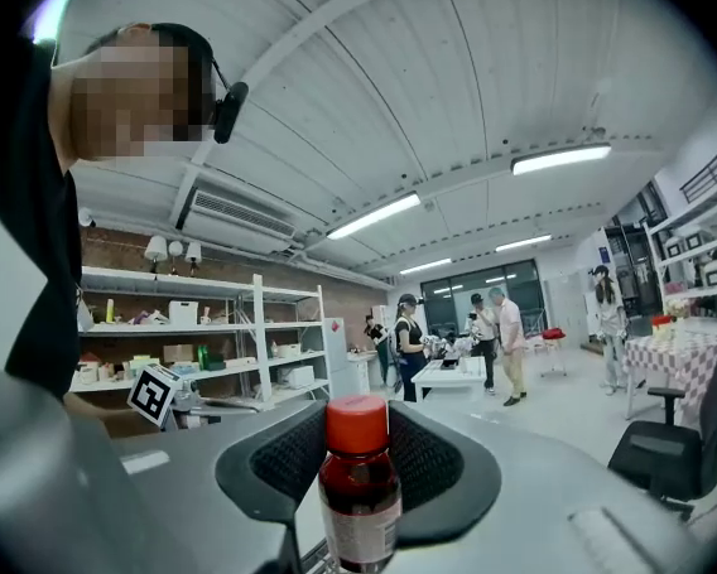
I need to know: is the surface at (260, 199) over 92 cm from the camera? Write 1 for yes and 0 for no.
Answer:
1
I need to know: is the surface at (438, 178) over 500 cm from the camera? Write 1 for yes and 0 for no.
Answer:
0
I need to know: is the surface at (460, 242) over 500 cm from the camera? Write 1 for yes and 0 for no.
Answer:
0
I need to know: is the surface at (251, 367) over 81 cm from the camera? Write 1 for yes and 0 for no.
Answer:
1
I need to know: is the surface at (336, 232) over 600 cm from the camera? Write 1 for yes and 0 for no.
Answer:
0
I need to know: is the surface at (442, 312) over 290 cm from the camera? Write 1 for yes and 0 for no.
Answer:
1
